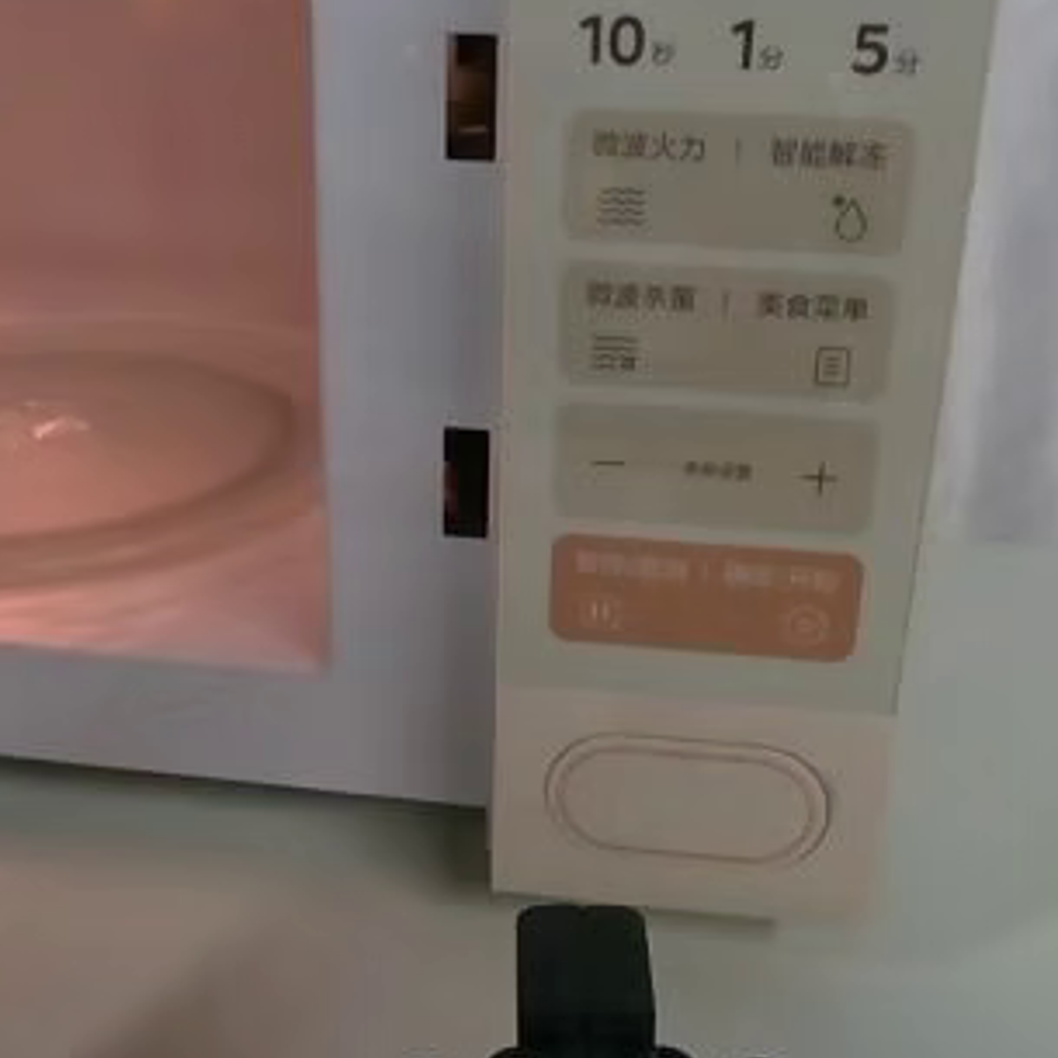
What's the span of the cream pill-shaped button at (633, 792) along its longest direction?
roughly 0.057 meters

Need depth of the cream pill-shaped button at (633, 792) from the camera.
roughly 0.282 meters

